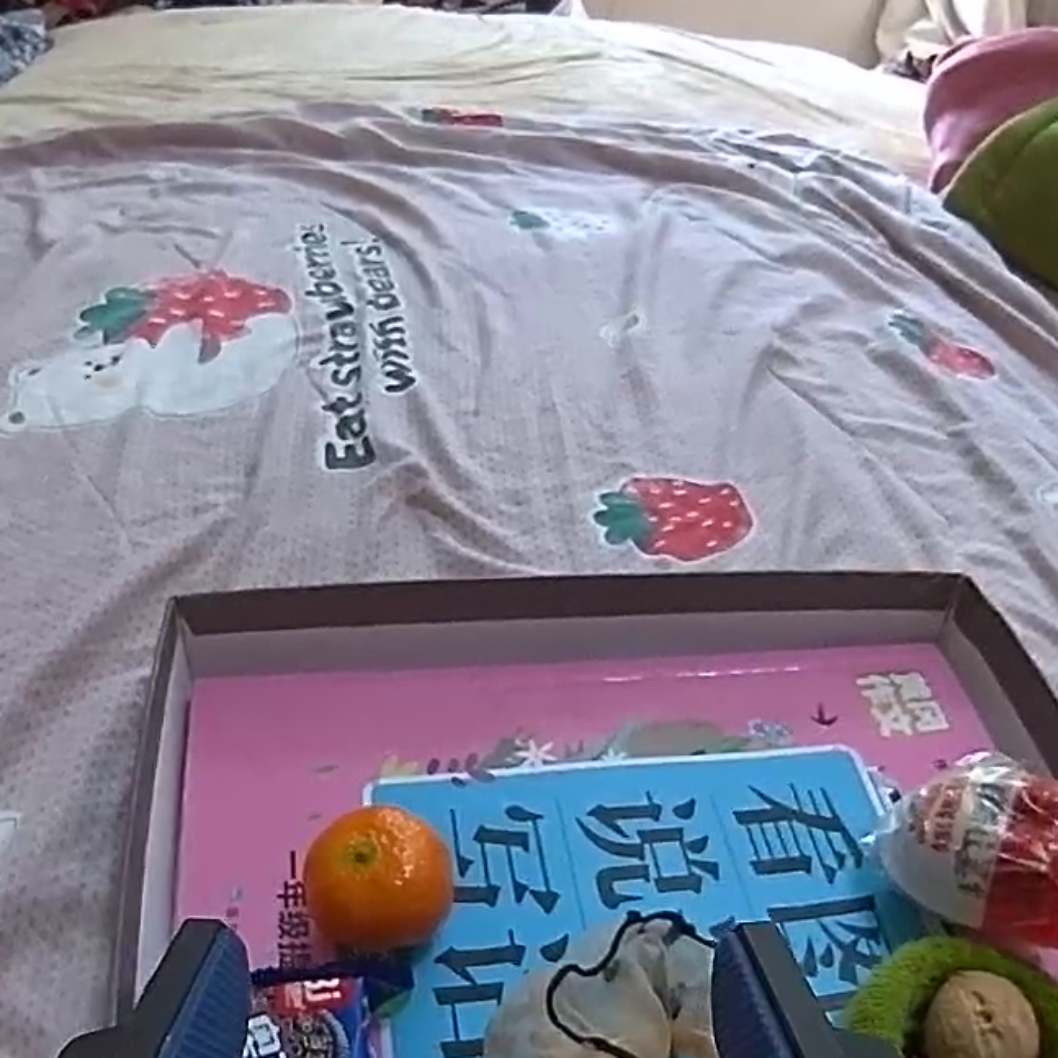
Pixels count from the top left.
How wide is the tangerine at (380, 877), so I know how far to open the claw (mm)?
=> around 40 mm
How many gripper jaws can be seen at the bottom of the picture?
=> Two
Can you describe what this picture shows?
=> A gripper with two dark jaws reaches over a shallow box holding a fruit, a wrapped snack and other small items, set on a bed with a strawberry and bear print cover.
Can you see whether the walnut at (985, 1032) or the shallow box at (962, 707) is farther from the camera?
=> the shallow box
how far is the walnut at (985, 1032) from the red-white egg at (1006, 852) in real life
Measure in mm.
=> around 51 mm
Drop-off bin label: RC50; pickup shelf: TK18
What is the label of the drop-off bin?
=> The drop-off bin label is RC50.
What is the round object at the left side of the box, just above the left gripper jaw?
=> An orange citrus fruit
